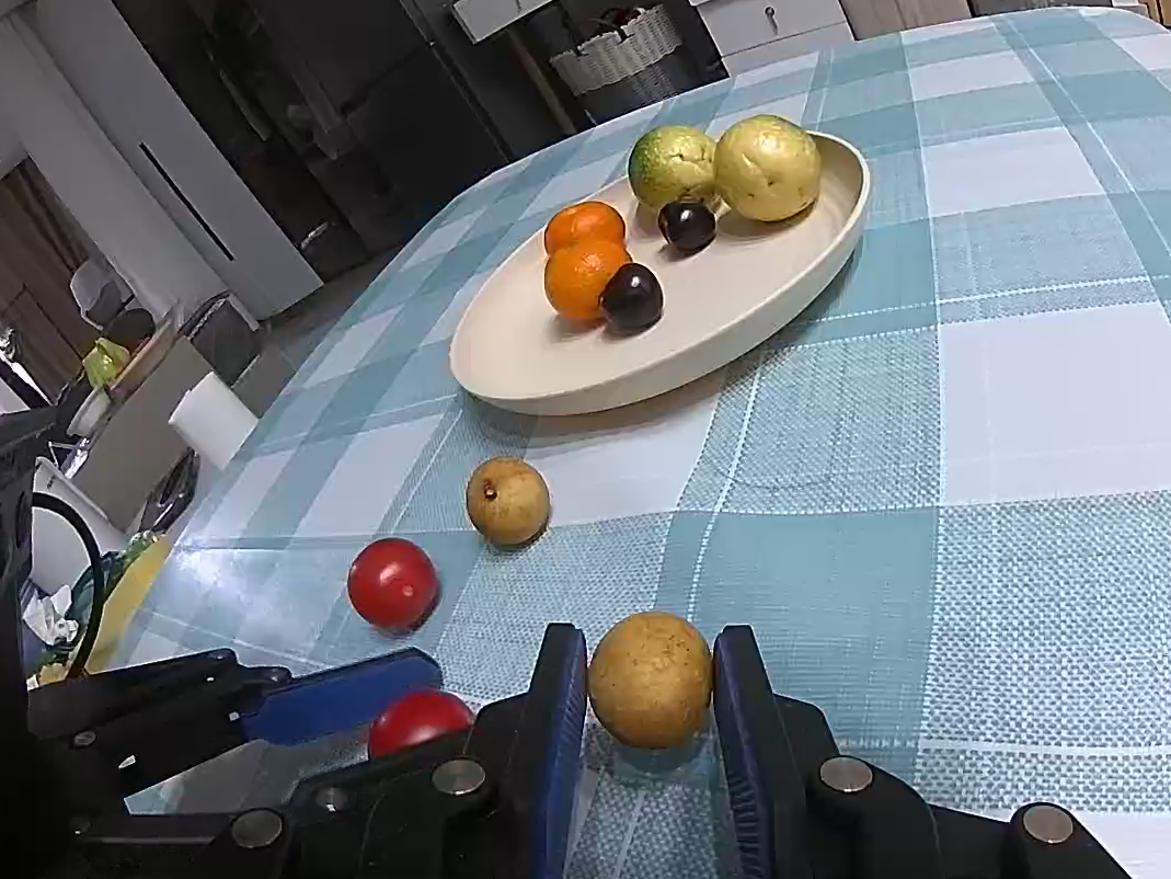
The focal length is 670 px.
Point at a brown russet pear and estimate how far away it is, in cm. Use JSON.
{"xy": [650, 680], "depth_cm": 12.3}
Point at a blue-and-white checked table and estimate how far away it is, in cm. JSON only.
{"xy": [1106, 385], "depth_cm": 15.6}
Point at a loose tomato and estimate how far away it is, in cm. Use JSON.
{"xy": [391, 584], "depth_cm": 21.7}
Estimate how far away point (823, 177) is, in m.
0.281
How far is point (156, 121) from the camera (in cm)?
216.1
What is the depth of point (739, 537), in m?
0.186
